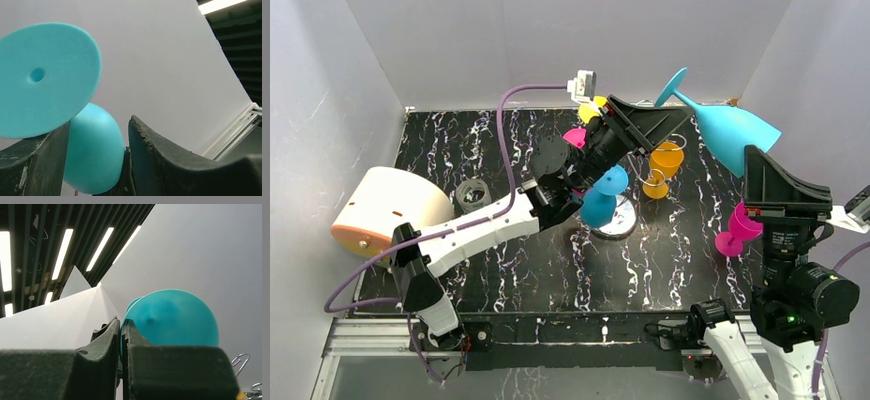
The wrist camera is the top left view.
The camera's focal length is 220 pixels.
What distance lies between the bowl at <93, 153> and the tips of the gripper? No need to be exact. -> ~4 centimetres
